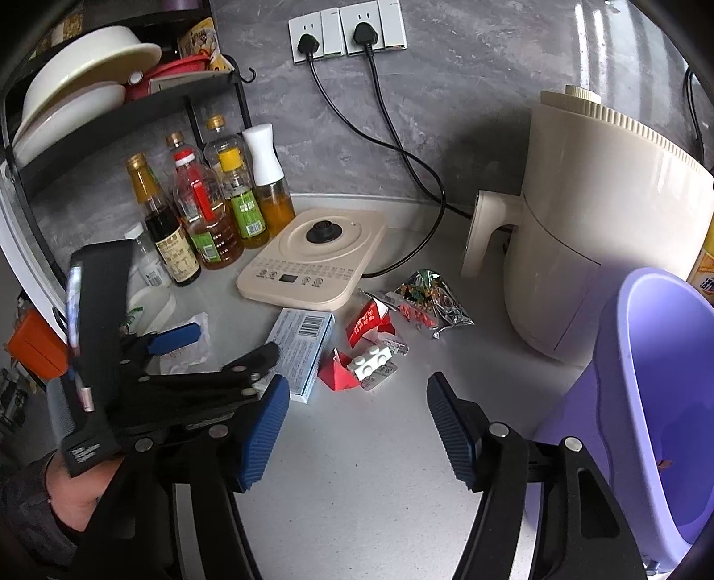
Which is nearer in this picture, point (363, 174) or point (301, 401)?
point (301, 401)

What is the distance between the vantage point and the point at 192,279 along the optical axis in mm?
424

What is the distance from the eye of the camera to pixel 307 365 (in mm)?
261

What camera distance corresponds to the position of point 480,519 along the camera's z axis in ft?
0.130

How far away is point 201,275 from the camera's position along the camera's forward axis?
44.0 centimetres

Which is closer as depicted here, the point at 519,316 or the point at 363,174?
the point at 519,316

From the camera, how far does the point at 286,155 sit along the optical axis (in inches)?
17.27

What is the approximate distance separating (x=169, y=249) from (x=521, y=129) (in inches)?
22.27

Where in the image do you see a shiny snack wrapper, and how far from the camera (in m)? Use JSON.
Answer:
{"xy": [429, 299], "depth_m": 0.269}

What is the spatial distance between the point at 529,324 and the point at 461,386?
0.097 metres

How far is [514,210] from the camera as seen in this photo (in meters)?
0.237

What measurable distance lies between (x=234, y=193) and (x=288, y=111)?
0.170m

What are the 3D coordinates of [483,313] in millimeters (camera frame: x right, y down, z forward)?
(151, 9, 305)

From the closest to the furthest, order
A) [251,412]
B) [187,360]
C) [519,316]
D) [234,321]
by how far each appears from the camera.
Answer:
[251,412] → [519,316] → [187,360] → [234,321]

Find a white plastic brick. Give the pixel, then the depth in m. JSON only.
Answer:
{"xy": [374, 360], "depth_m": 0.258}

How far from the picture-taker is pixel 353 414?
243 millimetres

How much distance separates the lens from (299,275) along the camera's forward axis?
0.354 m

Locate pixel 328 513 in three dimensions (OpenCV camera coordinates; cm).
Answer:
(-2.4, 17.2, 17.8)

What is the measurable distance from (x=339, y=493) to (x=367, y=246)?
0.308 metres

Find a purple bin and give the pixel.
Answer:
(647, 402)

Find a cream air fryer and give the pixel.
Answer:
(603,223)
